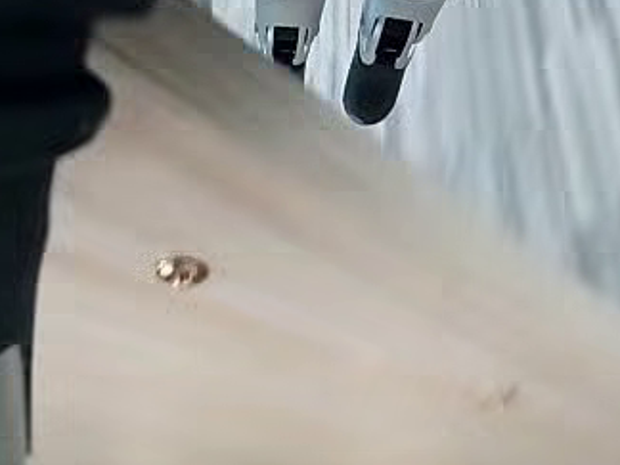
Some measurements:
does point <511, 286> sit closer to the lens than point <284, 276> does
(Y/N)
N
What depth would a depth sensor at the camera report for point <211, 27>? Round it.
around 9 cm
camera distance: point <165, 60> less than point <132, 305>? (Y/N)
Y
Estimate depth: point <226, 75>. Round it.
around 9 cm
